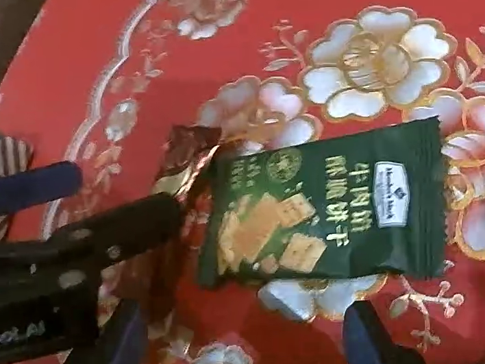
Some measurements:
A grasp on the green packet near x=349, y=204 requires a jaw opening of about 4.7 centimeters.
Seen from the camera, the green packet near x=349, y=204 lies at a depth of 13.1 centimeters.
